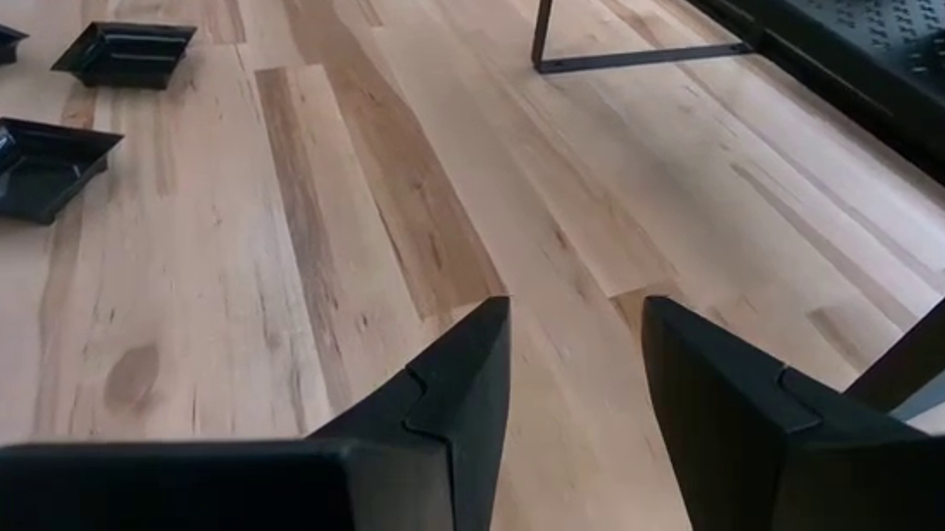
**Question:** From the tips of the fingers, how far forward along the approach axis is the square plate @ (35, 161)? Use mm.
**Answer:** Approx. 175 millimeters.

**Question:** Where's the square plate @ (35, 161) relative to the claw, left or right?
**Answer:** Left.

